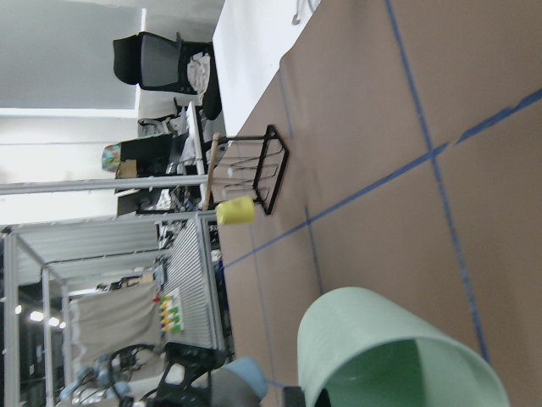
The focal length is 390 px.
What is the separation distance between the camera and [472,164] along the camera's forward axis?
0.498 meters

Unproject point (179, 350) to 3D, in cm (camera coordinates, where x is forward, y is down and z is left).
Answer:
(52.6, 19.9, 12.4)

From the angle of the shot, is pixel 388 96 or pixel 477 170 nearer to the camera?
pixel 477 170

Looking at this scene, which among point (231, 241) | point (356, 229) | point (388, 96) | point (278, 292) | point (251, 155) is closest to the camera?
point (388, 96)

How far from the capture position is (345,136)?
75.3cm

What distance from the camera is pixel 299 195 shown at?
0.953m

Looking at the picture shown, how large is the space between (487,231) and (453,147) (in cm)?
11.8

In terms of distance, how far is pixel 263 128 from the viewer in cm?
112.8

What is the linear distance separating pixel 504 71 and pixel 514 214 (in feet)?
0.538

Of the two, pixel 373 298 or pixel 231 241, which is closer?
pixel 373 298

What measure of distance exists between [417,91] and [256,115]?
0.663 meters

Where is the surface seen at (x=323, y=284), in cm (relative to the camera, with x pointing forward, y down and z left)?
(88.3, 18.5, -11.5)

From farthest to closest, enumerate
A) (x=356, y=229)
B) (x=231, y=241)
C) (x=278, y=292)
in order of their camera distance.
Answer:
(x=231, y=241) > (x=278, y=292) > (x=356, y=229)

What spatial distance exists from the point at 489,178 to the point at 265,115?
724 mm

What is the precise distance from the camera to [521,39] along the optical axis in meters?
0.426

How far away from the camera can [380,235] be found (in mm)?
680

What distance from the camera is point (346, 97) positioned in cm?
73.9

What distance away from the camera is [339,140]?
77.6cm

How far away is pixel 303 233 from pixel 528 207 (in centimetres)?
56.0

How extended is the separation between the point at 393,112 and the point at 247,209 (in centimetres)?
51.9

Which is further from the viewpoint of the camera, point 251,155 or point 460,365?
point 251,155

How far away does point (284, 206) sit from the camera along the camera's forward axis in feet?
3.400

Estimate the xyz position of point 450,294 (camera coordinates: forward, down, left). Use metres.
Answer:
(0.548, 0.129, -0.250)
